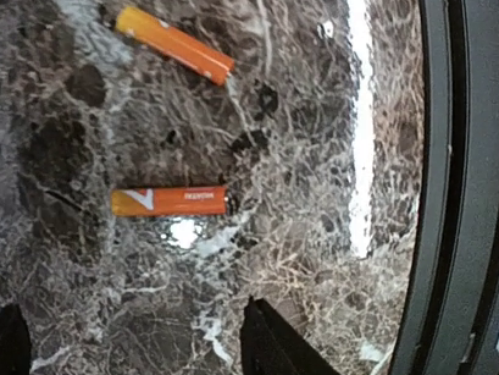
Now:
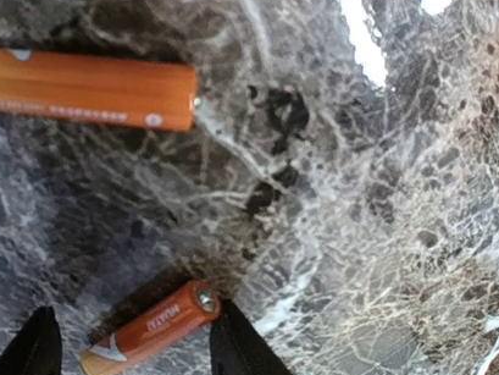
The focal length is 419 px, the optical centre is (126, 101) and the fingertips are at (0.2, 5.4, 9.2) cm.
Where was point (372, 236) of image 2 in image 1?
[293, 201]
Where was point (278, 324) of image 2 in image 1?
[219, 249]
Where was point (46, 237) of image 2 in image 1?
[119, 123]
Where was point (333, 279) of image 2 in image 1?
[263, 224]
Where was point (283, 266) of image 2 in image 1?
[237, 198]
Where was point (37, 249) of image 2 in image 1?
[108, 130]
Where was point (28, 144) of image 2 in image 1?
[141, 66]
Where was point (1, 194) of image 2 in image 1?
[110, 88]
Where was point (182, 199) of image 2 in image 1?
[201, 126]
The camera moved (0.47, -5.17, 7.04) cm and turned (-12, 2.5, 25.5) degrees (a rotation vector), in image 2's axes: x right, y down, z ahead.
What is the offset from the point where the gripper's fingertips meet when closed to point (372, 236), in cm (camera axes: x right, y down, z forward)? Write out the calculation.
In image 1: (293, 201)
Lens distortion: too large to triangulate
Depth by eye ≈ 7.8 cm
Right of the camera ≈ 5.4 cm
Down from the camera ≈ 3.0 cm
Offset = (right, down, depth) - fingertips = (5.4, 3.0, 7.8) - (0.2, 5.4, 9.2) = (5.2, -2.4, -1.4) cm
Would the fingertips close on that exact spot? no
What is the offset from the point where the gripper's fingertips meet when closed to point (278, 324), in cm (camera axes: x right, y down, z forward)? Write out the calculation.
In image 1: (219, 249)
Lens distortion: too large to triangulate
Depth by eye ≈ 9.3 cm
Right of the camera ≈ 3.9 cm
Down from the camera ≈ 5.7 cm
Offset = (right, down, depth) - fingertips = (3.9, 5.7, 9.3) - (0.2, 5.4, 9.2) = (3.7, 0.3, 0.1) cm
Would the fingertips close on that exact spot? maybe
